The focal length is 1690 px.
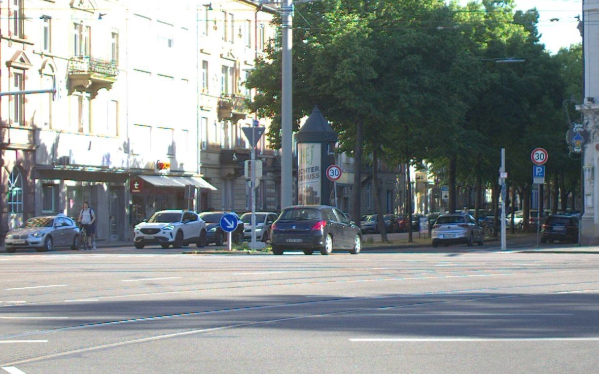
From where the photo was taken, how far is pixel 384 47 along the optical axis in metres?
66.1

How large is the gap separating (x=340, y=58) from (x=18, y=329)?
5072 cm

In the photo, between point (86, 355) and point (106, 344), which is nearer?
point (86, 355)

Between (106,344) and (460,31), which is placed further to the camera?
(460,31)

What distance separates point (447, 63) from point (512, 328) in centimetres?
5212

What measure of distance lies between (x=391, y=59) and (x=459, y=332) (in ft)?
170

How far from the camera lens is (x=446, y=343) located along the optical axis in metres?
16.8

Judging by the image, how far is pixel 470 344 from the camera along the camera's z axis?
659 inches

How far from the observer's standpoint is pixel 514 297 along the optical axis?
23640mm

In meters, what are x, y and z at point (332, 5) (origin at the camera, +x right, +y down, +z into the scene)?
(1.37, -7.48, 70.28)

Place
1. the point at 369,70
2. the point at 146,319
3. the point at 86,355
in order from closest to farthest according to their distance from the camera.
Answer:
the point at 86,355, the point at 146,319, the point at 369,70

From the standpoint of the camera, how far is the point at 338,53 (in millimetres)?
67589

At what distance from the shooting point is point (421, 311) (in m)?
20.9

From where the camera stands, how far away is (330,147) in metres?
65.1

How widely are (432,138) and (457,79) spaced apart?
10609mm

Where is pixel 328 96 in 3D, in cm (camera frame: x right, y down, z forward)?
(120, -380, 7138)

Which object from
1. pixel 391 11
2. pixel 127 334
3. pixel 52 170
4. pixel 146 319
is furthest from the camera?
pixel 52 170

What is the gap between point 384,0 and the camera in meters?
70.8

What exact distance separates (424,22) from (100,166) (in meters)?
18.5

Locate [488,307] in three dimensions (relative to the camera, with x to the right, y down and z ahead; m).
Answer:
(2.42, 1.53, 21.69)

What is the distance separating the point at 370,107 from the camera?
69.7 meters

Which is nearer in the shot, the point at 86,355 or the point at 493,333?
the point at 86,355

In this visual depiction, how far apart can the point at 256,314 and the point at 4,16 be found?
180 ft
